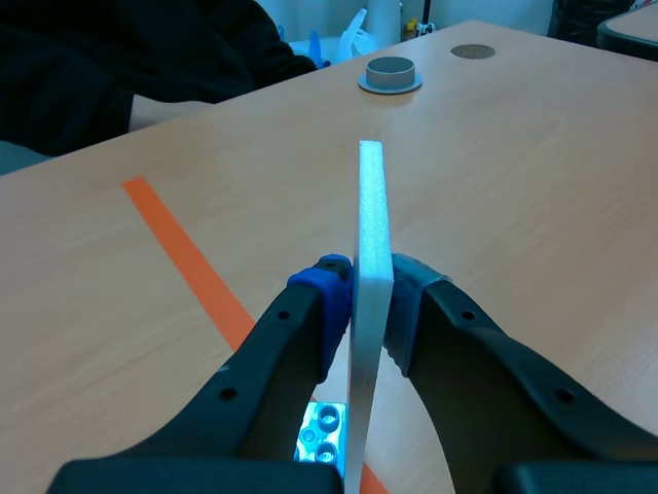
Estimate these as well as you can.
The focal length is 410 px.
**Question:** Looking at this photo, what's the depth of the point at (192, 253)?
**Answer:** 29.6 cm.

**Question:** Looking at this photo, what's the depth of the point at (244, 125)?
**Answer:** 43.2 cm.

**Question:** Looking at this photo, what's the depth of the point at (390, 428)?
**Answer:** 19.8 cm.

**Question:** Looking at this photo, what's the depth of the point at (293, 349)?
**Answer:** 8.1 cm.

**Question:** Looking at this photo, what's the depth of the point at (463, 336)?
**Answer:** 8.2 cm.

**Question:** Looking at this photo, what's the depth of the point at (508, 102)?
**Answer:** 42.2 cm.

